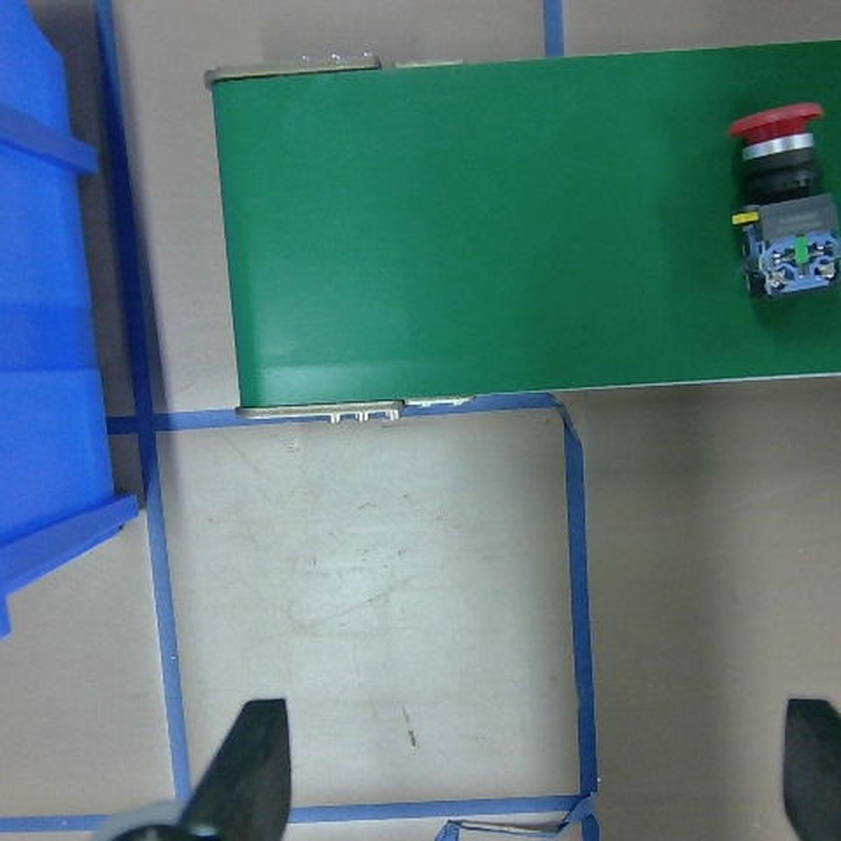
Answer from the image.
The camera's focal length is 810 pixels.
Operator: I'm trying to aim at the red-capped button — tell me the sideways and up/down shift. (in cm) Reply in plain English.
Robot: 11.9 cm to the right and 16.6 cm up in the gripper frame.
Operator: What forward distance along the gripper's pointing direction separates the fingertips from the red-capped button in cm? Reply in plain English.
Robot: Approx. 21.6 cm.
